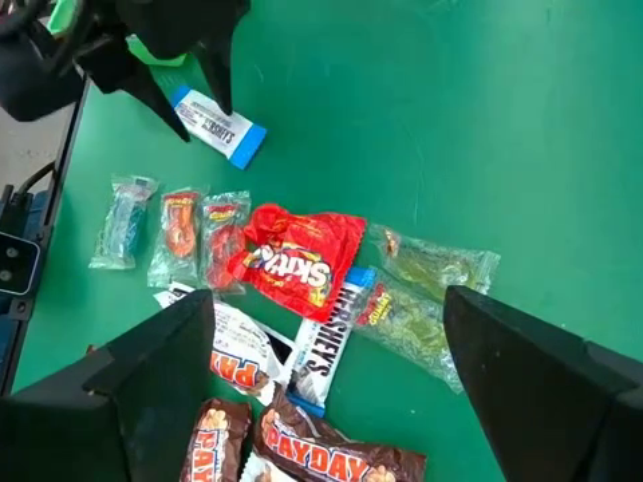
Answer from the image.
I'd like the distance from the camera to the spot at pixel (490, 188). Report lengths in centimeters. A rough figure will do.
26

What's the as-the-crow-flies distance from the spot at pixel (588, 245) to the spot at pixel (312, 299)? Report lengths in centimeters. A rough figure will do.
15

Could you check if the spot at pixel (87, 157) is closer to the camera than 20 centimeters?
no

